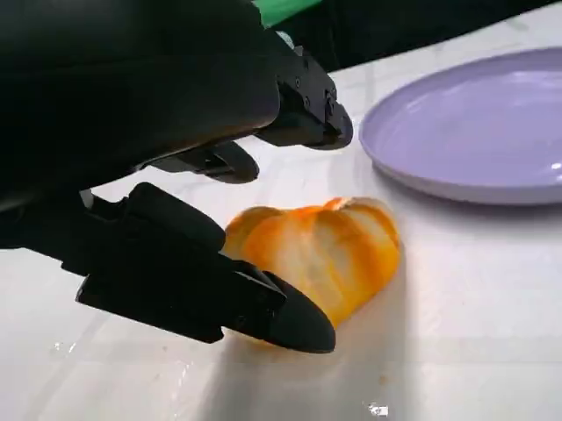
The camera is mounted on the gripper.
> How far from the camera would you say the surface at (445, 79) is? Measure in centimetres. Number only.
29.7
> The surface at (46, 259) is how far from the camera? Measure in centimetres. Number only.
33.8
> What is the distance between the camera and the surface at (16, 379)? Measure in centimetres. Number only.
21.5
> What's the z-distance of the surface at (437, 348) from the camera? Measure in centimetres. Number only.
14.5
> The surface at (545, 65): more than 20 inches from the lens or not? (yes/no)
No.
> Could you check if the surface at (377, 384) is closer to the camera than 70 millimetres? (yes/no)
No.
